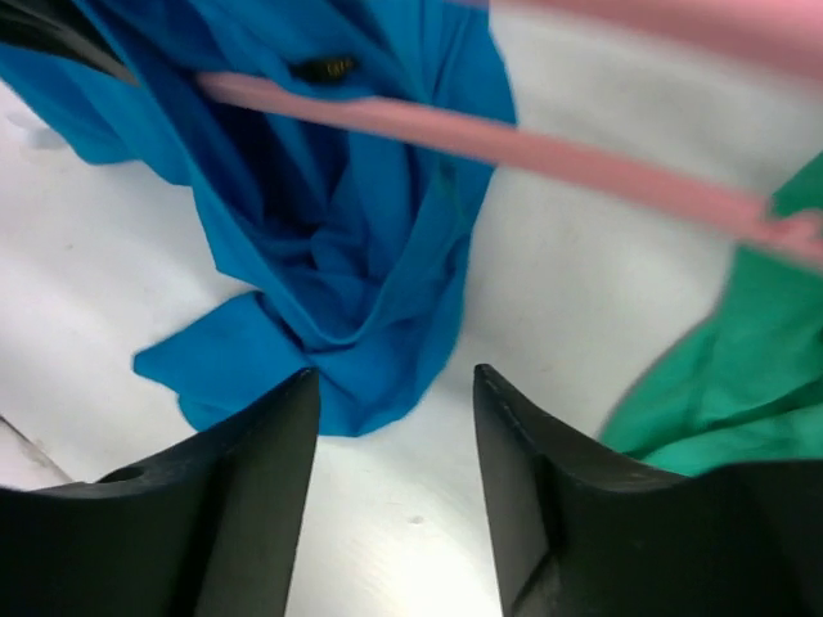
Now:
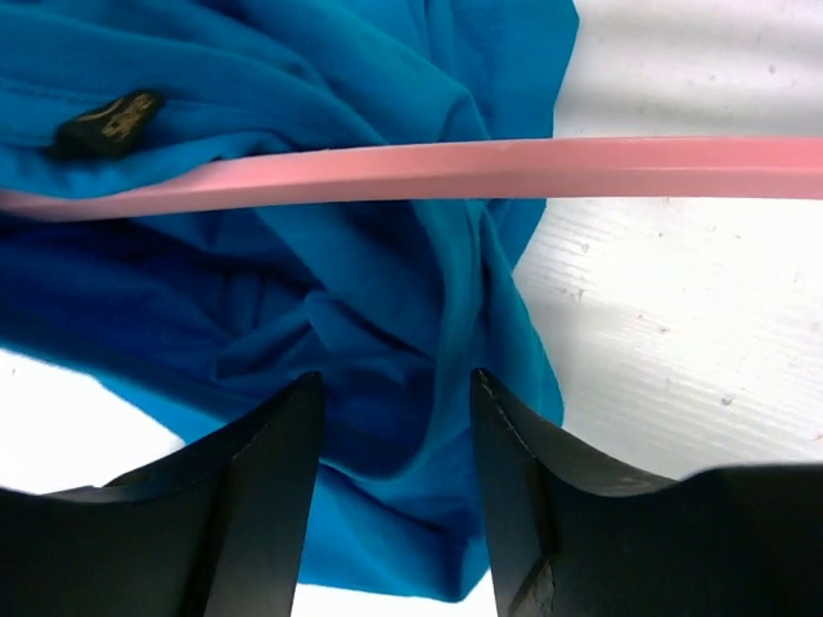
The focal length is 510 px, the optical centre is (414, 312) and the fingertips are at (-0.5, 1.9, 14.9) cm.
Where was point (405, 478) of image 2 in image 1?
[336, 358]
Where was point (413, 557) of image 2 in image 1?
[338, 411]
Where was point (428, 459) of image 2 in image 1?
[355, 350]
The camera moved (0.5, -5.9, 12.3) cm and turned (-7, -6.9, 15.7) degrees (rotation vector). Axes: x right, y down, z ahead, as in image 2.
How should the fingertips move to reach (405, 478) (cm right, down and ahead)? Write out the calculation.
Same point in image 1: (336, 358)
Lens distortion: small
Corrected for the turn = (336, 358) rotated by (7, 6.9, -15.7) degrees = (404, 307)
Disparity in y = 307 - 478 = -171 px
Pixels from centre = 307 - 312 = -5 px
Depth = (focal length * move down - pixels from centre * move ahead) / disparity = (510 * (-5.9) - (-5) * 12.3) / (-171) = (-3009 - (-61.5)) / (-171) = -2947.5 / (-171) = 17.2 cm
Right of the camera = (x - centre x) * depth / focal length = (405 - 414) * 17.2 / 510 = -0.3 cm
Down from the camera = (y - centre y) * depth / focal length = (478 - 312) * 17.2 / 510 = 5.6 cm
Offset = (right, down, depth) - fingertips = (-0.3, 5.6, 17.2) - (-0.5, 1.9, 14.9) = (0.2, 3.7, 2.3) cm
Between the fingers? no
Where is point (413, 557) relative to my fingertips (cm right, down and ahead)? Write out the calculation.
Same point in image 1: (338, 411)
Lens distortion: small
Corrected for the turn = (338, 411) rotated by (7, 6.9, -15.7) degrees = (420, 356)
Disparity in y = 356 - 557 = -201 px
Pixels from centre = 356 - 312 = 44 px
Depth = (focal length * move down - pixels from centre * move ahead) / disparity = (510 * (-5.9) - 44 * 12.3) / (-201) = (-3009 - 541.2) / (-201) = -3550.2 / (-201) = 17.7 cm
Right of the camera = (x - centre x) * depth / focal length = (413 - 414) * 17.7 / 510 = 0.0 cm
Down from the camera = (y - centre y) * depth / focal length = (557 - 312) * 17.7 / 510 = 8.5 cm
Offset = (right, down, depth) - fingertips = (0.0, 8.5, 17.7) - (-0.5, 1.9, 14.9) = (0.5, 6.6, 2.8) cm
Between the fingers? no
